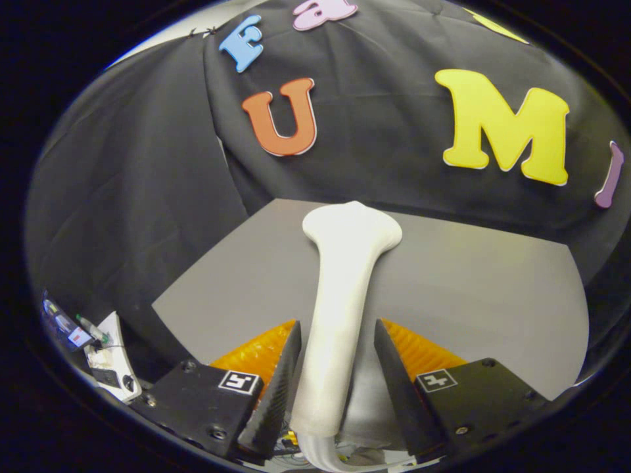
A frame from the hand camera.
From the camera's point of view, is the point at (415, 223) or the point at (202, 195) farther away?
the point at (202, 195)
Is the point at (372, 159) nearer than 70 centimetres to the camera or not? (yes/no)
yes
Work out how far the point at (490, 241) is from the camera's viewpoint. No need to be exact.
around 20 centimetres
Estimate the real-world distance between the point at (225, 292) and the point at (459, 118). No need to be exact.
around 57 centimetres
The point at (225, 292) is how far from the camera? No need to be exact.
around 22 centimetres
As seen in the photo, which lies farther from the camera: the point at (359, 382) or the point at (459, 118)?
the point at (459, 118)
